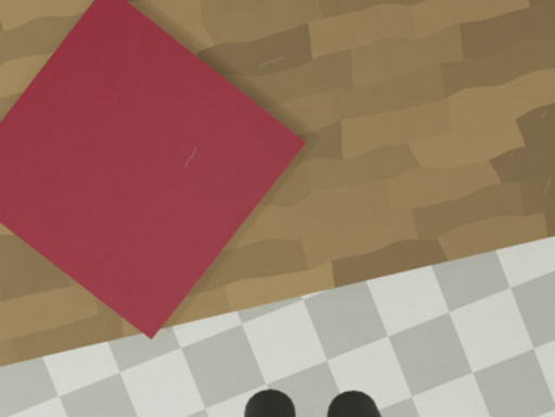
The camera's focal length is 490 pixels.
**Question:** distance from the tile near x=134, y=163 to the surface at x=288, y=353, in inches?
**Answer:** approx 4.1 inches

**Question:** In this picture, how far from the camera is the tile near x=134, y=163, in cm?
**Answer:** Estimated at 20.3 centimetres.

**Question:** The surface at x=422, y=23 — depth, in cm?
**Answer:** Its depth is about 20.6 centimetres.

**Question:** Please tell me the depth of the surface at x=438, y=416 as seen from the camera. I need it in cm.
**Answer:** Approximately 21.3 centimetres.

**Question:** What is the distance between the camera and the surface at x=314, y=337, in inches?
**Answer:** 8.3 inches, roughly.

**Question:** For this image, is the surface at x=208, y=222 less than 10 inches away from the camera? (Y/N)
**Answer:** Y

